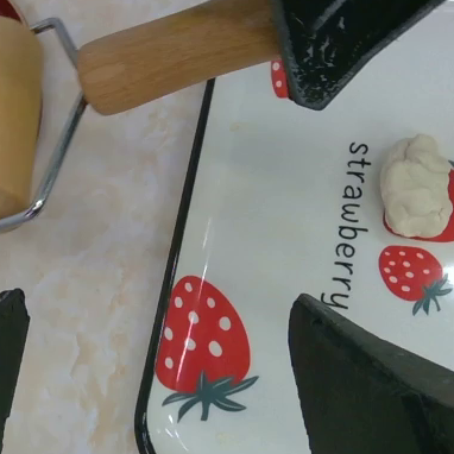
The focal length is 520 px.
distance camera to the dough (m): 0.287
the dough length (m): 0.056
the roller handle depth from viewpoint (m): 0.176
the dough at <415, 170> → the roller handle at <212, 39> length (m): 0.171
